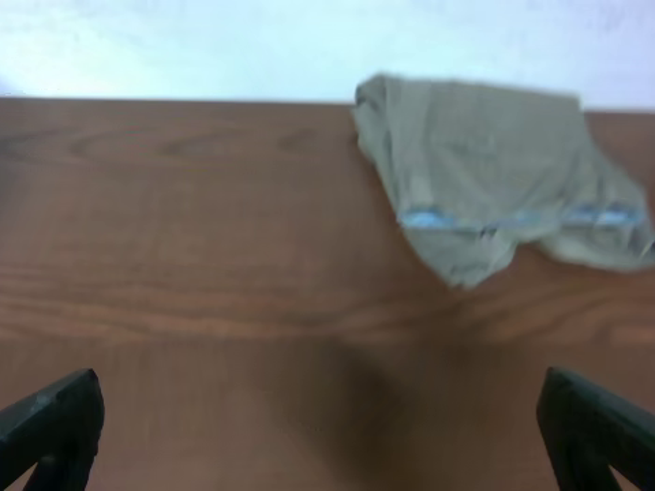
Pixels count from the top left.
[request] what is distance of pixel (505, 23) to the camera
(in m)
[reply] 0.508 meters
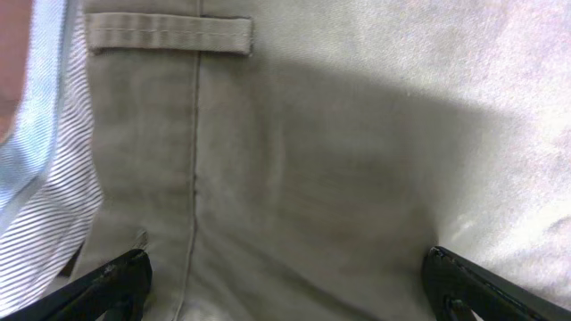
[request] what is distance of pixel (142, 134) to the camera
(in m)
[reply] 0.102 meters
